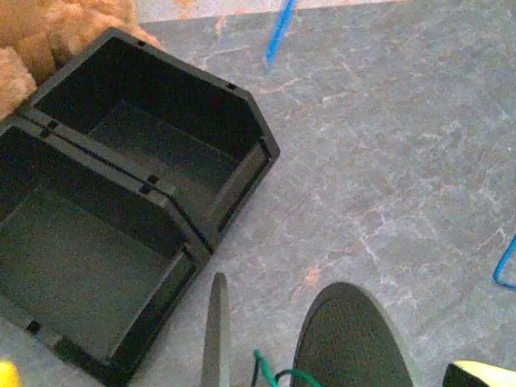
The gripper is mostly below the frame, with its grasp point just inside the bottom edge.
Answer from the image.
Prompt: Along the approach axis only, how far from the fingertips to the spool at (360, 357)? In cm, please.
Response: 7.6

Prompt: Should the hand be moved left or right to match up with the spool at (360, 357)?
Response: right

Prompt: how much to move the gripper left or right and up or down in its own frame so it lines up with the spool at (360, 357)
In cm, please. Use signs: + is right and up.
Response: (5.8, -6.2)

